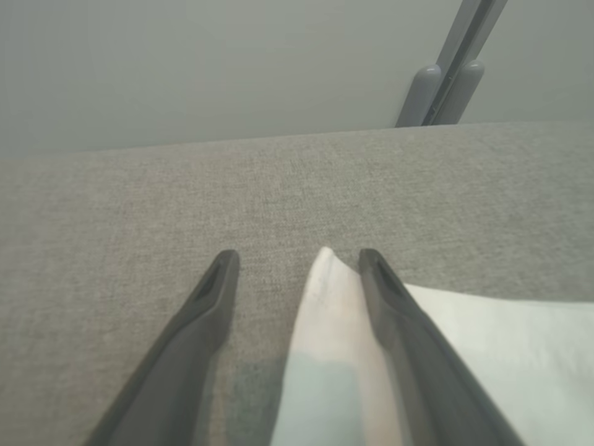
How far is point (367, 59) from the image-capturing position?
372 millimetres

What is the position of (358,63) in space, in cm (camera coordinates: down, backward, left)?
(-19.8, -37.4, -7.6)

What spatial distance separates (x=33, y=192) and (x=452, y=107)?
1.650 ft

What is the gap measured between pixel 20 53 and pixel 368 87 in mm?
388

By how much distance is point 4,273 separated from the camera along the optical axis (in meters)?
0.12

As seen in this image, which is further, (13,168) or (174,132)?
(174,132)

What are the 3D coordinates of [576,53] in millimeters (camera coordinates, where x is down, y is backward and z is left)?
(-252, -422, -415)

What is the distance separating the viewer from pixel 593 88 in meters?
0.49

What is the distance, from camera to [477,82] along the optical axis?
43.1cm

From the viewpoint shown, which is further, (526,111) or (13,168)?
(526,111)

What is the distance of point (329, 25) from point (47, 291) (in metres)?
0.35

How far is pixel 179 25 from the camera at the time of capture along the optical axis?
30.0cm

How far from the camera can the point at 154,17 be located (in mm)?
289

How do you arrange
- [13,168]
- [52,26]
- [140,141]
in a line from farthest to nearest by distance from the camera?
[140,141] → [52,26] → [13,168]

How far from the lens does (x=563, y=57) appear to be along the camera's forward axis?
42.8 cm

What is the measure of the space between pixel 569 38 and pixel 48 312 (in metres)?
0.63

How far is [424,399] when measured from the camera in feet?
0.20

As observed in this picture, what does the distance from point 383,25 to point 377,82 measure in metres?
0.07

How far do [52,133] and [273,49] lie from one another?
0.29 meters

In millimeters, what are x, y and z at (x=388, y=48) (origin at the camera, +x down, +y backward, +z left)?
(-213, -365, -111)

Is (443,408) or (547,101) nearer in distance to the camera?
(443,408)

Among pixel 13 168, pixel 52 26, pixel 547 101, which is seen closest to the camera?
pixel 13 168

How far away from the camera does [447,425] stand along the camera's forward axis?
0.06 m
